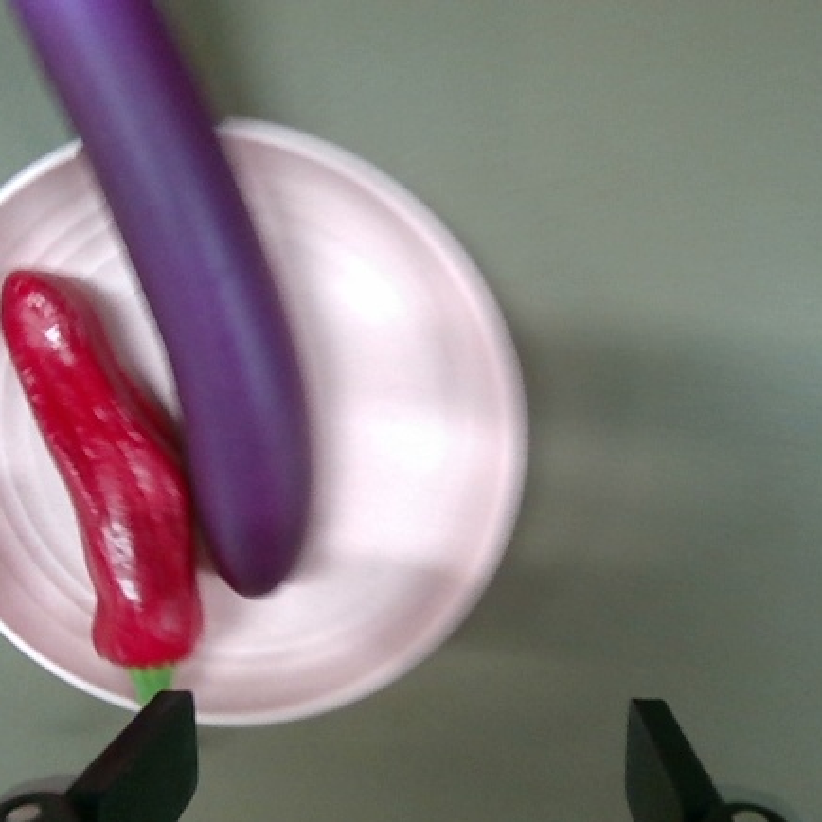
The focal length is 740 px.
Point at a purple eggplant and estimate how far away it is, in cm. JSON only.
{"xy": [114, 65], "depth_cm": 18.3}
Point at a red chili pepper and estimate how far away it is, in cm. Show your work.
Pixel: (105, 430)
Edge pixels: (56, 275), (170, 666)
Size in pixels = sqrt((170 - 56)**2 + (666 - 275)**2) = 407 px
Actual size ~ 13.2 cm
Depth = focal length * actual size / size in pixels = 740 * 13.2 / 407 = 24.0 cm
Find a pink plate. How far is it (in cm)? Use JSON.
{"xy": [404, 345], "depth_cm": 25.0}
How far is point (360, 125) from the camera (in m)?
0.247
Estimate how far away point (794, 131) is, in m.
0.252
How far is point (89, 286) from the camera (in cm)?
24.7
